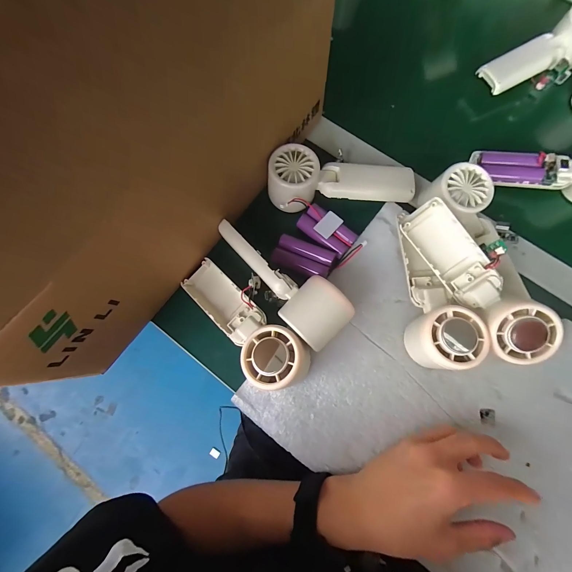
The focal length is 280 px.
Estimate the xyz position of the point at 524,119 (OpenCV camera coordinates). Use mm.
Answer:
(360, -252, 424)

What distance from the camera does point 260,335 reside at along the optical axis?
0.253 m

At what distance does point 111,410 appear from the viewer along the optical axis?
955 millimetres

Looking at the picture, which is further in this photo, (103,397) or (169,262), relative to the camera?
(103,397)

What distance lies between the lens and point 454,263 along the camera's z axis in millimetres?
271

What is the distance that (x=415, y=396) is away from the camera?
28.3cm

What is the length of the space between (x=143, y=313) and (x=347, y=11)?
0.572m

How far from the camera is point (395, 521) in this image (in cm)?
21.1

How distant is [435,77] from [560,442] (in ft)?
2.038

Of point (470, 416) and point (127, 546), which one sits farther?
point (470, 416)

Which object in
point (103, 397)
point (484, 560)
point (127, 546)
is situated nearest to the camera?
point (127, 546)

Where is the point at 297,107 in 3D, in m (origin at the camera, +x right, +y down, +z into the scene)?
(0.012, -0.195, 0.306)

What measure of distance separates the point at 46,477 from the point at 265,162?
3.970ft

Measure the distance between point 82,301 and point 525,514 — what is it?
1.369ft

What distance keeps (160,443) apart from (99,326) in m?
0.936

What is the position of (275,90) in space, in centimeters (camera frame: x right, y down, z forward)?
(-1.0, -19.5, 28.0)

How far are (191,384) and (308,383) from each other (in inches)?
34.17

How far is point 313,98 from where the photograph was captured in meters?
0.318

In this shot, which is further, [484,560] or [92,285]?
[484,560]

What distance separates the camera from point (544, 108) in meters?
0.409

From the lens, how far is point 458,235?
0.264 meters

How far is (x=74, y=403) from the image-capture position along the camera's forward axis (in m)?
0.991

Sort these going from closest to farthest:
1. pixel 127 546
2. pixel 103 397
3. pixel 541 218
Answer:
pixel 127 546 → pixel 541 218 → pixel 103 397
